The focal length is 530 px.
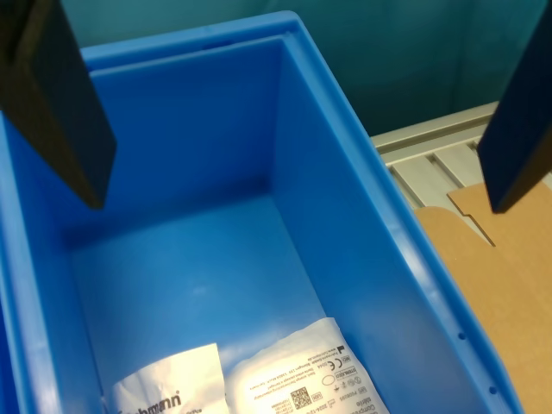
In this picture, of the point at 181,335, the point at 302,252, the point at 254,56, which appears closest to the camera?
the point at 254,56

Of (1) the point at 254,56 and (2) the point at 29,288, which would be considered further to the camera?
(1) the point at 254,56

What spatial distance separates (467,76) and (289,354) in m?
0.421

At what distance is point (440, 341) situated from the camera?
19.2 cm

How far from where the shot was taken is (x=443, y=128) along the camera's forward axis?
0.454 metres

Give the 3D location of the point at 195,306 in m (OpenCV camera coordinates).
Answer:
(-0.047, 0.057, 0.302)

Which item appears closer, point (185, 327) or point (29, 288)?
point (29, 288)

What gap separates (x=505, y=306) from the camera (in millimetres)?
338

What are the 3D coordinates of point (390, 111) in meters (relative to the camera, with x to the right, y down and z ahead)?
(0.120, -0.101, 0.572)

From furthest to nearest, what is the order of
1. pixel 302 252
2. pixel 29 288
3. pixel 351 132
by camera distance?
pixel 302 252 → pixel 351 132 → pixel 29 288

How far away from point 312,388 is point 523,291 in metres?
0.168

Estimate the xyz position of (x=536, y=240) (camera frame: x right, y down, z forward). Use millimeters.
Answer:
(179, 24, 374)

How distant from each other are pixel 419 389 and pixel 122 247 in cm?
18.6

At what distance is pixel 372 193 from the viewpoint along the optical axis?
0.214 meters

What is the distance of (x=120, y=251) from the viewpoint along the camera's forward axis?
0.316 meters

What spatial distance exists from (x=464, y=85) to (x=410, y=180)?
0.747 ft

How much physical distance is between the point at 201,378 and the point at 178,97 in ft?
0.458

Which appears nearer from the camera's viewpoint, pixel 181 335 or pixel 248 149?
pixel 181 335

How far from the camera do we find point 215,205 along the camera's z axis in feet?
1.111

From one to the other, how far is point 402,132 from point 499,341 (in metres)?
0.194

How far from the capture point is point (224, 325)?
11.66 inches

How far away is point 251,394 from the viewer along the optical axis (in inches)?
10.16

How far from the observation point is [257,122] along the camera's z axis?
0.305 meters
